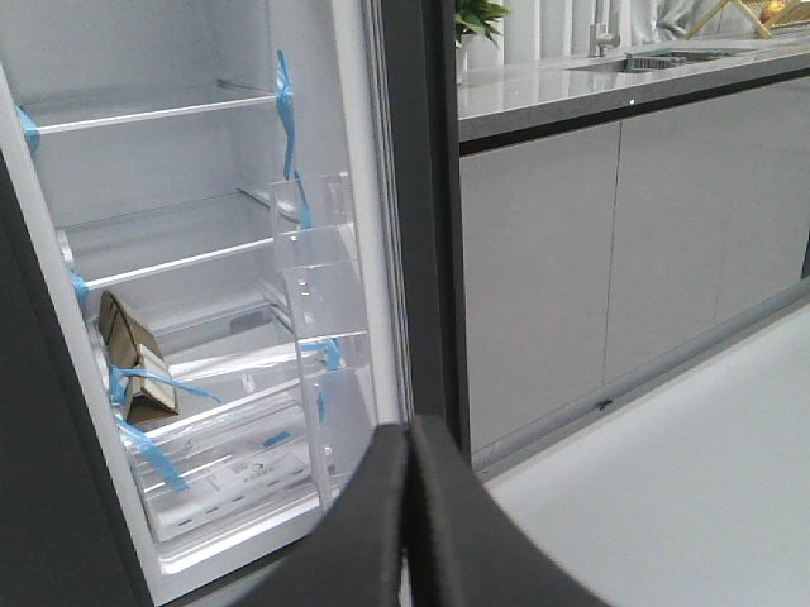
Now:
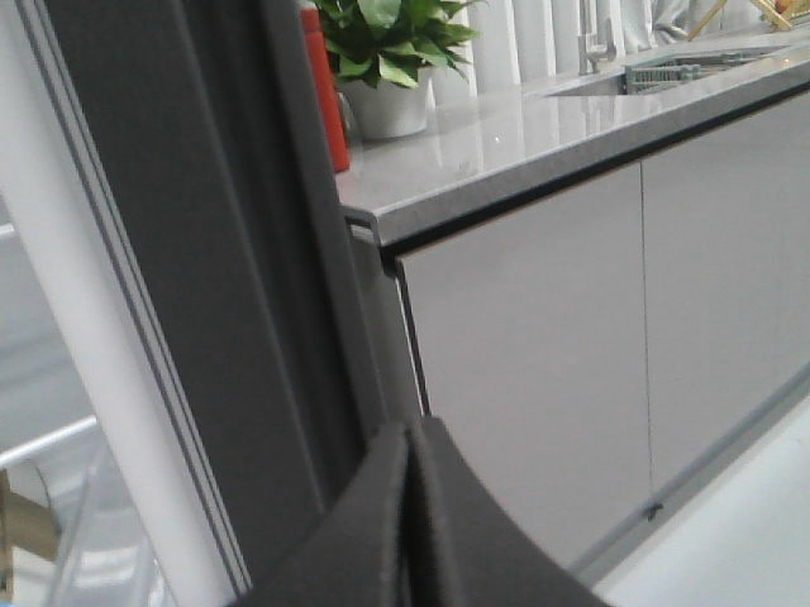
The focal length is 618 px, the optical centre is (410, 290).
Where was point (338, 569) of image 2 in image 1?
on the gripper
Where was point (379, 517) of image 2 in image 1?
on the gripper
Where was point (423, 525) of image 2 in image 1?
on the gripper
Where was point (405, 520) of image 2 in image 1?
on the gripper
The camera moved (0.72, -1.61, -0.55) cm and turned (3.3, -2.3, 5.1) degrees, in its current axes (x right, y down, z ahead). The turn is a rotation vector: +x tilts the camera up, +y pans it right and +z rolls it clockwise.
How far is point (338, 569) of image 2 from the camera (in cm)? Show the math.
Same point in image 1: it moves with the camera, so can't triangulate
Depth ≈ 6.9 cm
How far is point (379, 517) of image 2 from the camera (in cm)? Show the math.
Same point in image 1: it moves with the camera, so can't triangulate
Depth ≈ 8.0 cm
